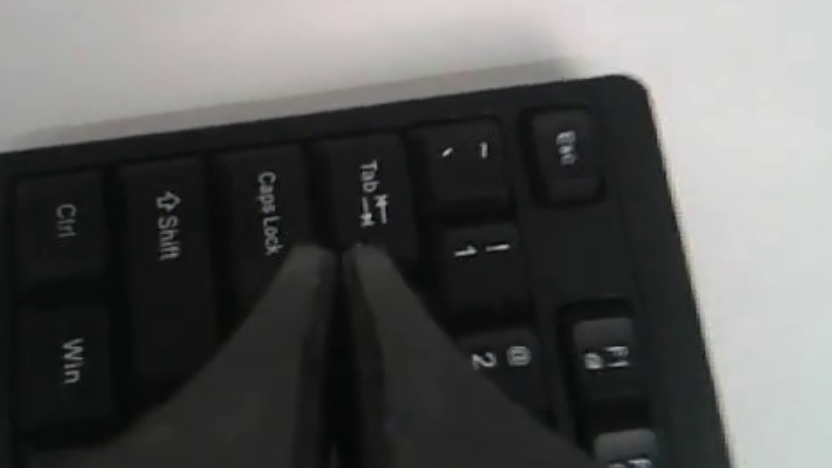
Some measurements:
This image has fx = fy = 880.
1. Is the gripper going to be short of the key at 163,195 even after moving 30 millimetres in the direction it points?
Yes
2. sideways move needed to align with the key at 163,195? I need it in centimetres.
Roughly 3.2 centimetres left for the key at 163,195.
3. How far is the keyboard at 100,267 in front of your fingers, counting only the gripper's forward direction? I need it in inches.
Around 1.6 inches forward.
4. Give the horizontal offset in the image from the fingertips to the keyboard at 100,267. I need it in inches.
For the keyboard at 100,267: 1.7 inches left.
